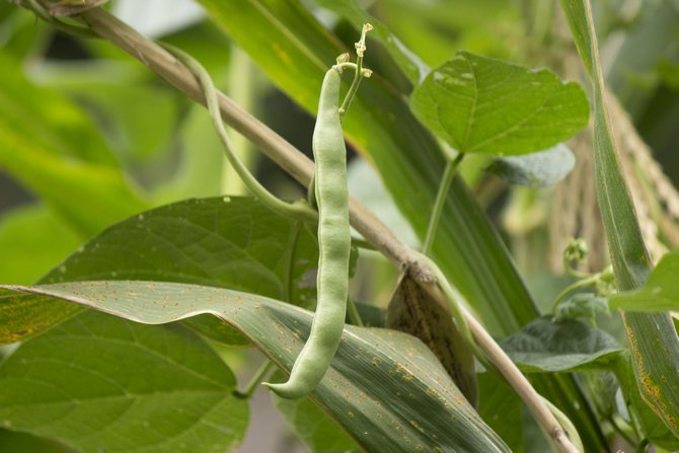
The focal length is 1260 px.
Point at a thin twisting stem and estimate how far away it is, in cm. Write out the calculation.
Position in the image: (232, 153)
Opposite edges: (165, 44), (311, 222)
Apparent size = √((311 − 165)² + (222 − 44)²) = 230 px
True size ≈ 9.3 cm
Depth = focal length × true size / apparent size = 1260 × 9.3 / 230 = 50.9 cm
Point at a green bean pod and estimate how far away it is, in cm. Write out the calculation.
Position in the image: (327, 246)
Opposite edges: (309, 392), (336, 70)
Apparent size = √((336 − 309)² + (392 − 70)²) = 323 px
True size ≈ 11.2 cm
Depth = focal length × true size / apparent size = 1260 × 11.2 / 323 = 43.7 cm
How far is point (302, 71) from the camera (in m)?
0.655
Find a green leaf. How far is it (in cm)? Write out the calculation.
Position in the image: (498, 105)
Opposite edges: (410, 97), (587, 116)
Apparent size = √((587 − 410)² + (116 − 97)²) = 178 px
True size ≈ 8.0 cm
Depth = focal length × true size / apparent size = 1260 × 8.0 / 178 = 56.6 cm
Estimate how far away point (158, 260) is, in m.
0.580
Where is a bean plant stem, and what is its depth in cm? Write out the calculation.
Position in the image: (441, 201)
Opposite edges: (424, 252), (458, 153)
Apparent size = √((458 − 424)² + (252 − 153)²) = 105 px
True size ≈ 4.8 cm
Depth = focal length × true size / apparent size = 1260 × 4.8 / 105 = 57.6 cm
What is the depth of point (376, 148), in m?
0.680
